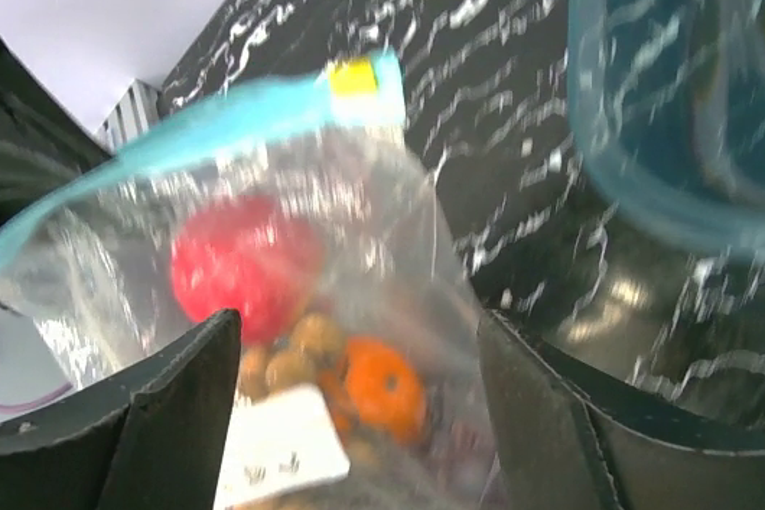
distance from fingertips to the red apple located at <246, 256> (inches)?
2 inches
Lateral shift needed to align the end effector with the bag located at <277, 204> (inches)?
1 inch to the left
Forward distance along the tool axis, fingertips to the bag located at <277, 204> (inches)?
2 inches
